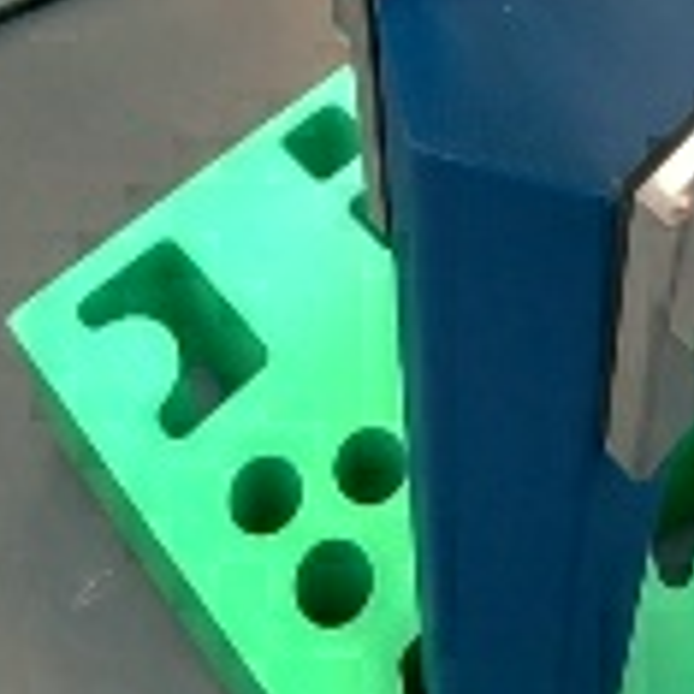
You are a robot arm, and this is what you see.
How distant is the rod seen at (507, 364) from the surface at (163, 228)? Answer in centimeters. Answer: 22.7 cm
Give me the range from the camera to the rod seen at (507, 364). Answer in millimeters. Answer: 134 mm
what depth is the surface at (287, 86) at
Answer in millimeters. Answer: 465 mm
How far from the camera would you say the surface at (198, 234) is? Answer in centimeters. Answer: 33.9 cm
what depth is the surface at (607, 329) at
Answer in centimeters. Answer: 12.5 cm
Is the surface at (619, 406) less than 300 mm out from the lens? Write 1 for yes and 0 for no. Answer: 1
